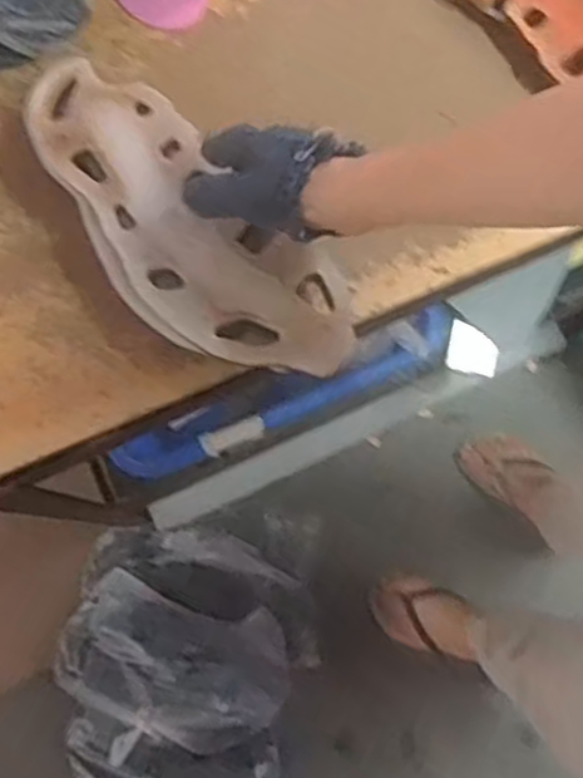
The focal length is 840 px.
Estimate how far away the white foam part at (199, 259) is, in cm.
61.3
